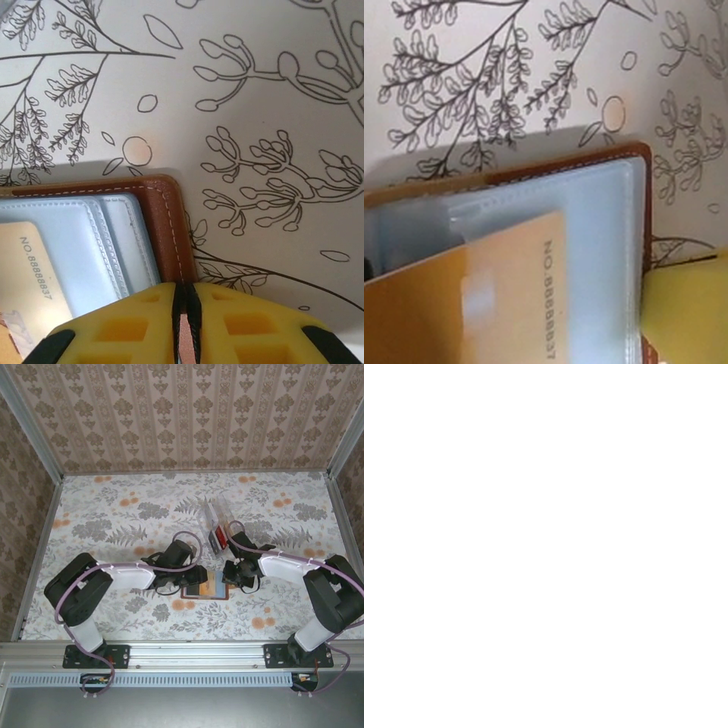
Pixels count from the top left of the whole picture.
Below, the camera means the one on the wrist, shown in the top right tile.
Query: How much distance separates the camera from point x=622, y=55 (centimeters)? Round it.
Result: That's 15 cm.
Query: Estimate depth: point x=482, y=45. Give it in centimeters. Round it.
Result: It's about 12 cm away.
Query: What's the length of the vector from point x=482, y=45 to point x=437, y=308 (centimeters)? Round it.
Result: Looks like 5 cm.
Query: Say how much deeper point x=543, y=220 sits than point x=403, y=300. Give it in centimeters. Round it.
Result: Roughly 3 cm.
Query: From the camera, how far is point x=391, y=344 (centimeters)? Round it.
Result: It's 8 cm away.
Query: Tell me how far into the scene point x=437, y=308 sits, measured from the camera. Give it in centimeters. Round it.
Result: I'd say 9 cm.
